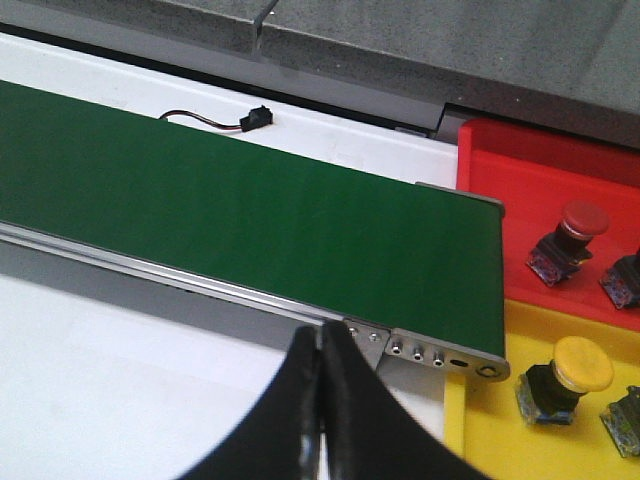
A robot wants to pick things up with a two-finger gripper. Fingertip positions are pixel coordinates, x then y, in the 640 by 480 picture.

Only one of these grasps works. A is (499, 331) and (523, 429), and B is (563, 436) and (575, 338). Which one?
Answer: B

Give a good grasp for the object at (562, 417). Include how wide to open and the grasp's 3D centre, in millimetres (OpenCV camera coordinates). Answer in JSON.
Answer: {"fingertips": [[527, 348], [600, 417]], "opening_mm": 60, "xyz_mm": [170, 106, 343]}

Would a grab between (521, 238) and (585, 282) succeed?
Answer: No

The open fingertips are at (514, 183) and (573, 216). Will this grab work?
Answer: No

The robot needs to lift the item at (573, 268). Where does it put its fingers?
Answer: [[538, 219], [602, 258]]

